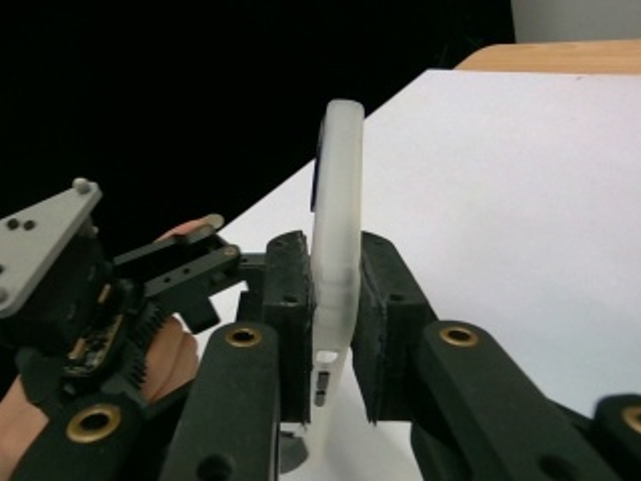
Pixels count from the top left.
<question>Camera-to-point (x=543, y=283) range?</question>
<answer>0.275 meters.</answer>
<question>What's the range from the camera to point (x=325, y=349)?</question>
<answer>0.089 meters.</answer>
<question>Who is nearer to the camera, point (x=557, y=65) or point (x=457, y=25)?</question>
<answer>Point (x=557, y=65).</answer>
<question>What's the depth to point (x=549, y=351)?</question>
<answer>0.243 meters.</answer>
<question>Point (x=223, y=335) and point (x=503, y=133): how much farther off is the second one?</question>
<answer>0.336 meters.</answer>
